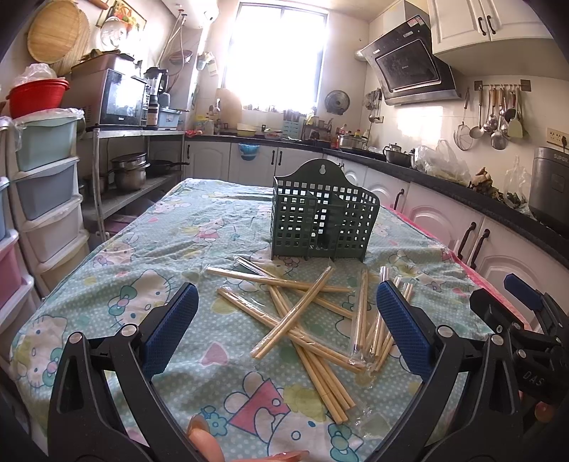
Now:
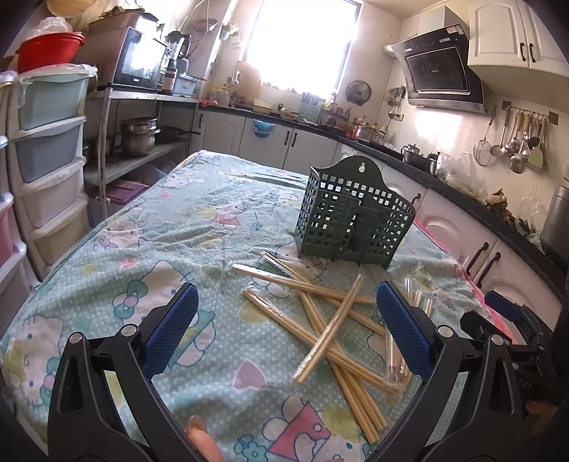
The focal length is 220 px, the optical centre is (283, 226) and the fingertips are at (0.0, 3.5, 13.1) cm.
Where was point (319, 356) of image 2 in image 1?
[279, 337]
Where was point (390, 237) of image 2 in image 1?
[359, 229]
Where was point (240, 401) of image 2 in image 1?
[203, 373]
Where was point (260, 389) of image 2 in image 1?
[222, 364]
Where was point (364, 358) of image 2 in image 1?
[331, 340]
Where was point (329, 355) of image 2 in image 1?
[291, 337]
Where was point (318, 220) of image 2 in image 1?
[283, 222]
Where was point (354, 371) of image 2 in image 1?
[316, 351]
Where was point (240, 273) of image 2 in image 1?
[215, 274]
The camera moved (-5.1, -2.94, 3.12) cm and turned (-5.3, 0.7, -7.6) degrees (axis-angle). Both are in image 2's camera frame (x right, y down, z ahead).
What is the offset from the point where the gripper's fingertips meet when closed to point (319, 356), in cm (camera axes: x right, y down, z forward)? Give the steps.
In image 1: (279, 337)
Lens distortion: too large to triangulate
Depth by eye ≈ 16.5 cm
Right of the camera ≈ 3.1 cm
Down from the camera ≈ 11.3 cm
From the fingertips = (right, down, depth) - fingertips = (3.1, 11.3, 16.5) - (0.0, 3.5, 13.1) = (3.1, 7.8, 3.4) cm
Between the fingers? no
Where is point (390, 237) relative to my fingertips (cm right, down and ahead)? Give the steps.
In image 1: (359, 229)
Lens distortion: too large to triangulate
Depth by eye ≈ 33.3 cm
Right of the camera ≈ 17.6 cm
Down from the camera ≈ 1.8 cm
From the fingertips = (right, down, depth) - fingertips = (17.6, 1.8, 33.3) - (0.0, 3.5, 13.1) = (17.6, -1.7, 20.2) cm
Between the fingers? no
